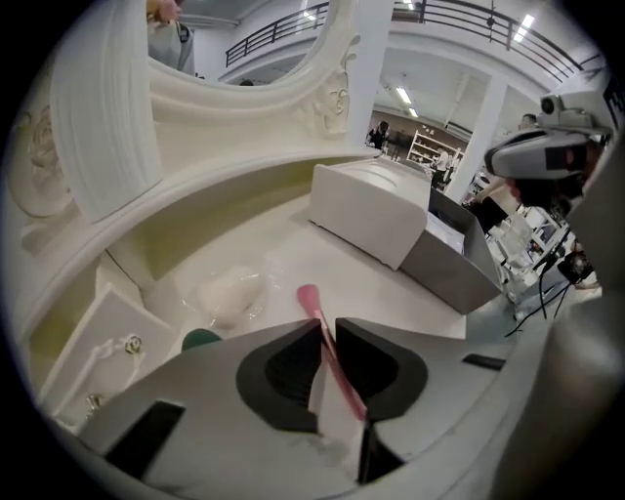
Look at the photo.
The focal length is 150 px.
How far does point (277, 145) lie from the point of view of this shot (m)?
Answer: 0.267
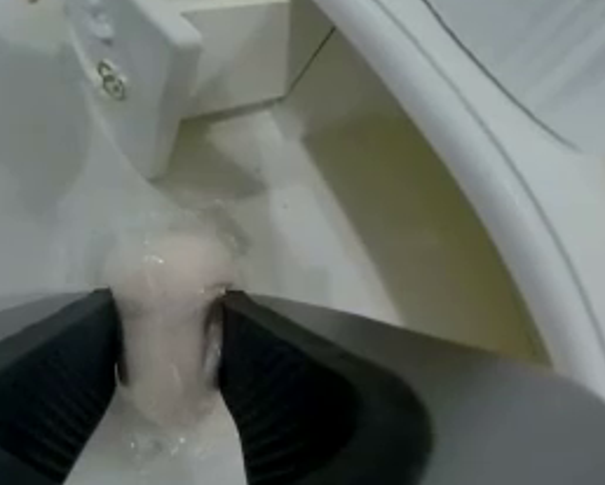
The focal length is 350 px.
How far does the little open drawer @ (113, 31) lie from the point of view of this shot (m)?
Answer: 0.075
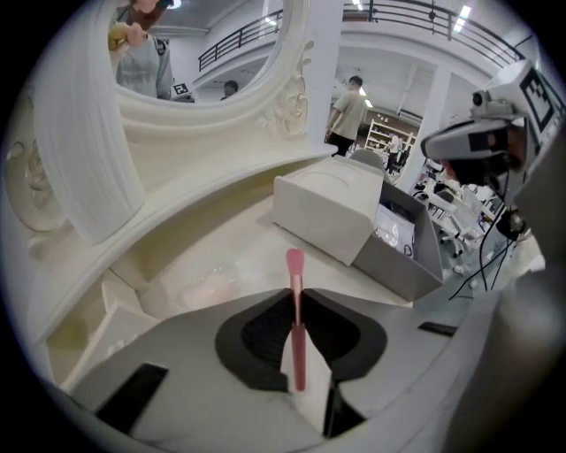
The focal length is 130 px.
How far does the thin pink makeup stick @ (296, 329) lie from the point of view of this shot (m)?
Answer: 0.095
